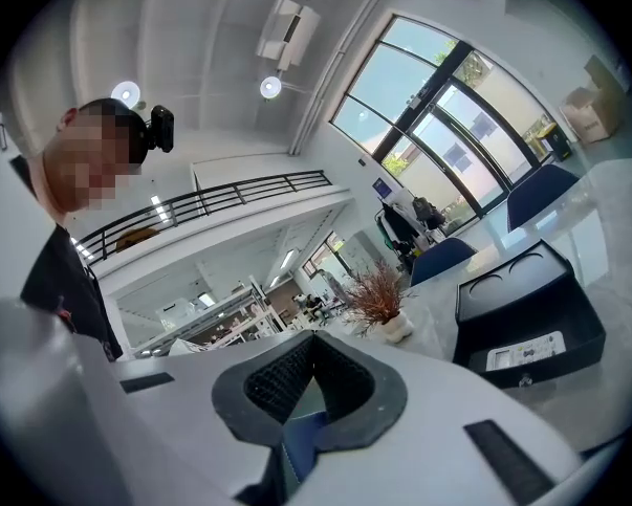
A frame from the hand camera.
Between the point at (390, 137) and the point at (404, 116), the one that lies farther from the camera is the point at (390, 137).
Between the point at (201, 194) and the point at (178, 316), the one that lies farther from the camera is the point at (201, 194).
From the point at (307, 220) to the point at (353, 169) it is 1.76 metres.
The estimated distance from the point at (201, 194) to the point at (404, 116) is 4.39 metres.
Seen from the camera, the point at (353, 169) lies at a depth of 3.64 metres.
